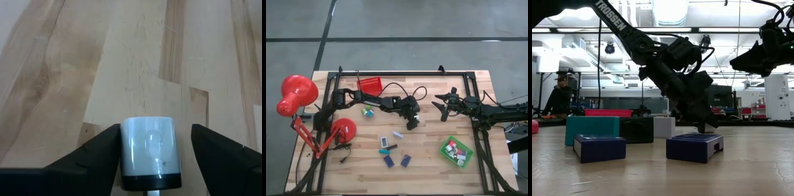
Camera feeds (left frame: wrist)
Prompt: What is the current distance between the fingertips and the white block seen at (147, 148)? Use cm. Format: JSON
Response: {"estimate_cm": 2.4}

